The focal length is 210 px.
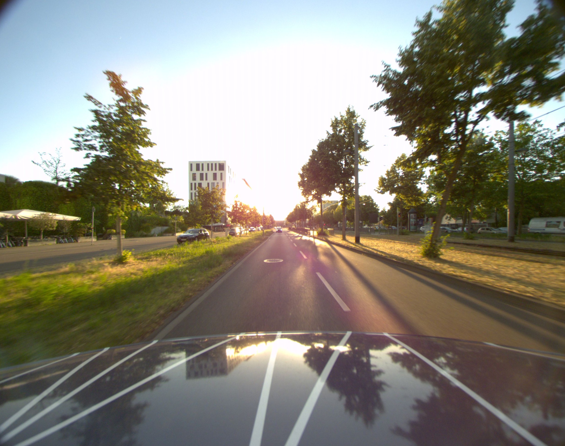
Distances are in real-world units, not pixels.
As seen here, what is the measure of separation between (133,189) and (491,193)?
38517 millimetres

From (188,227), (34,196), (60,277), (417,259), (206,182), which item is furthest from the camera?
(206,182)

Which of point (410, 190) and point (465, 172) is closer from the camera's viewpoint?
point (465, 172)

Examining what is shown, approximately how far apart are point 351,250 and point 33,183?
35.5 metres

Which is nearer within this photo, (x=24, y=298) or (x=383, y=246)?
(x=24, y=298)

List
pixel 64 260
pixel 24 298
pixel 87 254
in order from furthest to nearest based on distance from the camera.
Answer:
pixel 87 254 > pixel 64 260 > pixel 24 298

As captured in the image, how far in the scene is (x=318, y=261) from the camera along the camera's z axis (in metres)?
9.37

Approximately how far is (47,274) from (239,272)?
6739 mm

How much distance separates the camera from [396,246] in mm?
14478

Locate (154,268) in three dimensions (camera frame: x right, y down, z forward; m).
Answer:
(-4.74, 1.71, 7.53)

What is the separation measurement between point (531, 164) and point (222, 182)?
7119cm

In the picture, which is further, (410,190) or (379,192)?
(379,192)

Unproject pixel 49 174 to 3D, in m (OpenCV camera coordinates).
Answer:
(-31.34, -6.50, 27.49)

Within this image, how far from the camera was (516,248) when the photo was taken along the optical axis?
480 inches

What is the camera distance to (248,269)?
8.15 m

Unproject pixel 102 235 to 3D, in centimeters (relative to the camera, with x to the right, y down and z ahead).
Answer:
(-2283, 164, 2578)

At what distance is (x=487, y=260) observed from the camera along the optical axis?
8420 mm

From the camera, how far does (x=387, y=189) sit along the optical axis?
28675 mm

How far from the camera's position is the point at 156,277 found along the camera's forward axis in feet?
20.1

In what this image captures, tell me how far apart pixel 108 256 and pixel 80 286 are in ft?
28.0

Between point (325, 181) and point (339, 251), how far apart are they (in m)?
7.02

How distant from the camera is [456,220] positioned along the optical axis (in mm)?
65222

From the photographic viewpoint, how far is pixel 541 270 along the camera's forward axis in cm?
655
